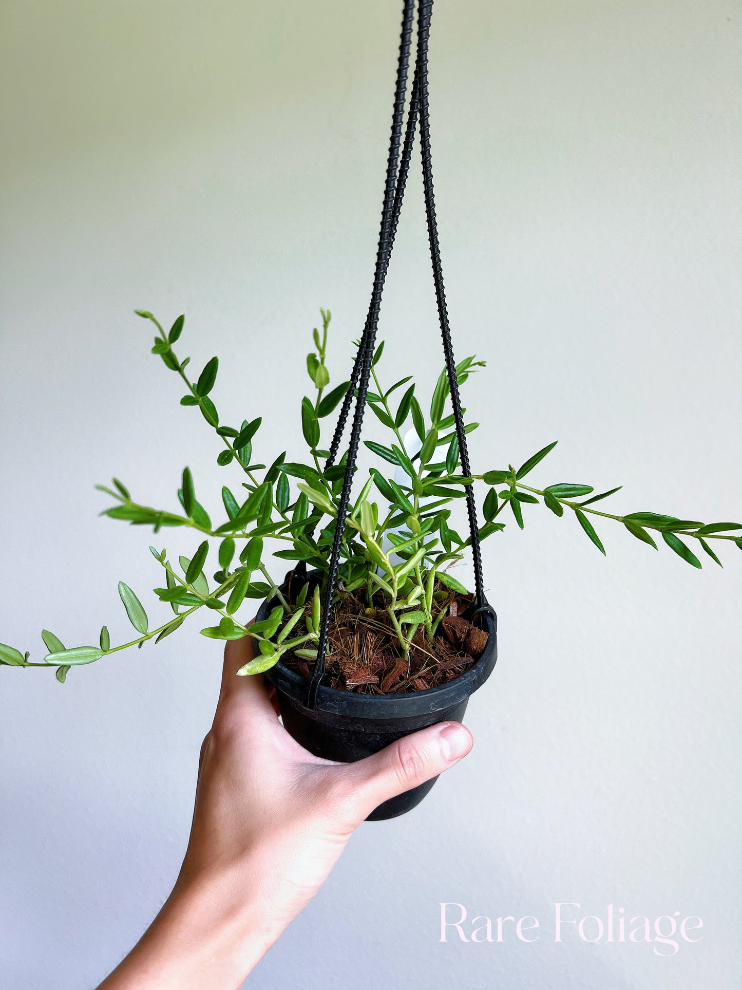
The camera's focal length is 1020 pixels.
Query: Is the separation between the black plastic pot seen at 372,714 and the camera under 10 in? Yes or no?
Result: no
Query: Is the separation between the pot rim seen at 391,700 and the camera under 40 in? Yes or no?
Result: yes
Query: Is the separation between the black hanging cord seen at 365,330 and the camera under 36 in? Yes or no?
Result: yes
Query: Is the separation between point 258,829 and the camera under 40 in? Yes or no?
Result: yes
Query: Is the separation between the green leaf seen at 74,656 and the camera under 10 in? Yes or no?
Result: no
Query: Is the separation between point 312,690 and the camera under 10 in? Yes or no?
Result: no
